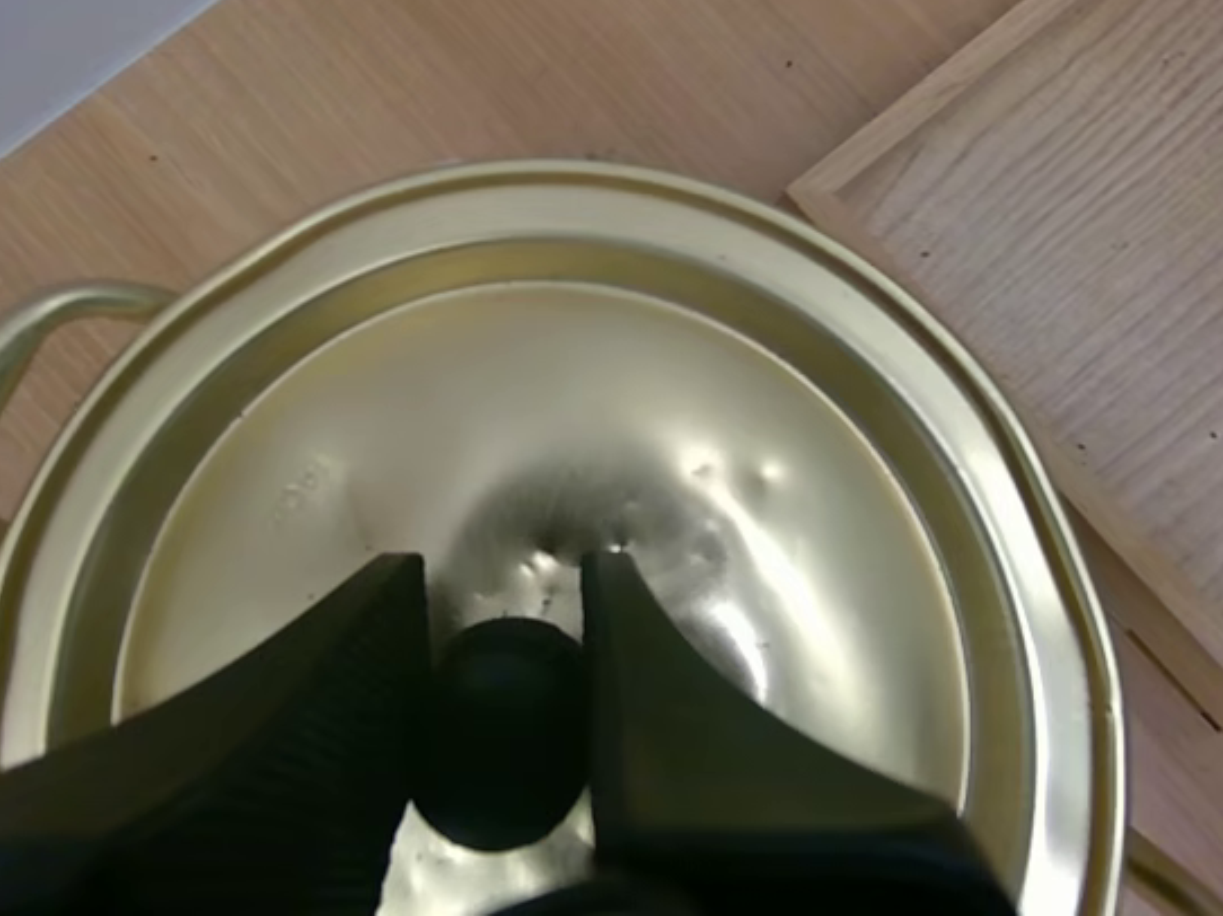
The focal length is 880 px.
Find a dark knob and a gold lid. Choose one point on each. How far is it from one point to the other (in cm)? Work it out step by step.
Dark knob: pixel (504, 738), depth ≈ 11.4 cm
Gold lid: pixel (540, 420), depth ≈ 14.6 cm
Difference in the image plane ≈ 4.0 cm
Depth difference = 14.6 - 11.4 = 3.2 cm
Total distance = sqrt(difference in the image plane^2 + depth difference^2) = sqrt(4.0^2 + 3.2^2) = 5.1 cm
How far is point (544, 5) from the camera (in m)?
0.24
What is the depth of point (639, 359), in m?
0.14
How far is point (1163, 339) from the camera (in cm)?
21.0
